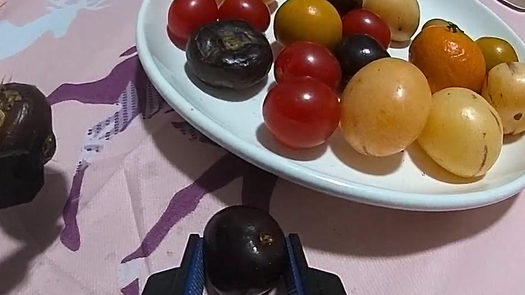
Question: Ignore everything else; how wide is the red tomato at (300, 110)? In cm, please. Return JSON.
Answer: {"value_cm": 3.1}

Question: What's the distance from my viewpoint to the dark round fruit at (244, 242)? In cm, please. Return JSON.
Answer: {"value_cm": 10.9}

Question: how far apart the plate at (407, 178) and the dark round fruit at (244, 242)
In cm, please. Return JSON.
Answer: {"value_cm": 8.0}

